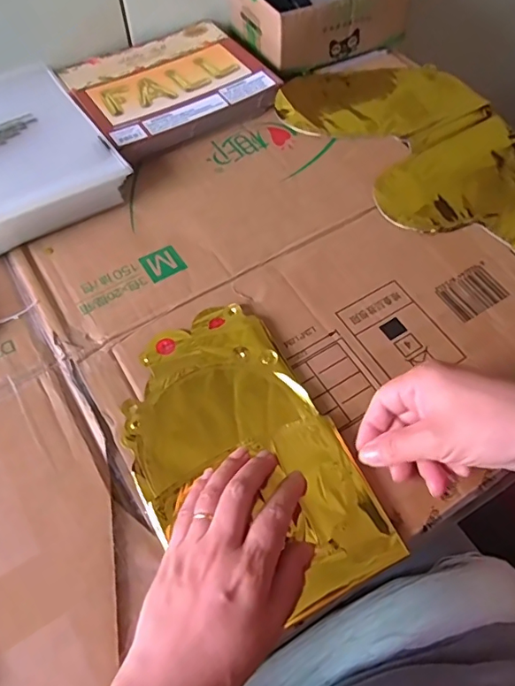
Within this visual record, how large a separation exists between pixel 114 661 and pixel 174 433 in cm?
14.4

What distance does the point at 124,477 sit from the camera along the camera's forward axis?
14.26 inches

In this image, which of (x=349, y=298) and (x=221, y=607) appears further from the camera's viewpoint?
(x=349, y=298)

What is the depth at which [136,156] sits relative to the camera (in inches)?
20.03

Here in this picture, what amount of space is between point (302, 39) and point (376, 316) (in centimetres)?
35.8

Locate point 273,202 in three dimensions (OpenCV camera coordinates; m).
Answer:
(0.016, -0.137, 0.492)

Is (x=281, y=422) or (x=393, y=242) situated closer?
(x=281, y=422)

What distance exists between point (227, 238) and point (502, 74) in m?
1.196

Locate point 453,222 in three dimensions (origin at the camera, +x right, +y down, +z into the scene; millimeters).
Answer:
(185, -114, 476)

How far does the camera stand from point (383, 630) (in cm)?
48.2

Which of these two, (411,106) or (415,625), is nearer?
(415,625)

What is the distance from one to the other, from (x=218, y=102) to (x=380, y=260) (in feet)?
0.844

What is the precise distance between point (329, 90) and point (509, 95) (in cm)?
96.9

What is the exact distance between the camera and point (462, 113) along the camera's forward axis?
1.783 feet

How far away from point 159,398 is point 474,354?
0.254 meters

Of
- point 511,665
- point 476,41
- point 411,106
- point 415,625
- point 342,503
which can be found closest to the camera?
point 342,503

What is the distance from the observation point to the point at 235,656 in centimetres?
27.2

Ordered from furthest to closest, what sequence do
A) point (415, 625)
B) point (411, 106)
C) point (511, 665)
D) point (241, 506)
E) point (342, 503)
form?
point (411, 106), point (415, 625), point (511, 665), point (342, 503), point (241, 506)

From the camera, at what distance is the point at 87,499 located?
0.350 metres

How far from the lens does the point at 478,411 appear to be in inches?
11.39

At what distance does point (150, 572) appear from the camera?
330 millimetres

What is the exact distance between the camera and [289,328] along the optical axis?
42.0cm

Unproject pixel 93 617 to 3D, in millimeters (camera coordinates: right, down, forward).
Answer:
(-102, 171, 314)
